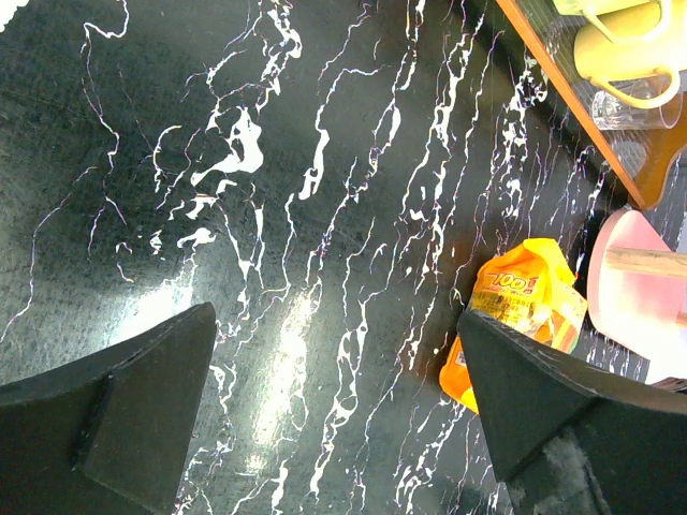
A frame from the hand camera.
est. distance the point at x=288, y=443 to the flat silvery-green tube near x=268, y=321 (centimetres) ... Flat silvery-green tube not visible
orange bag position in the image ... x=521, y=312
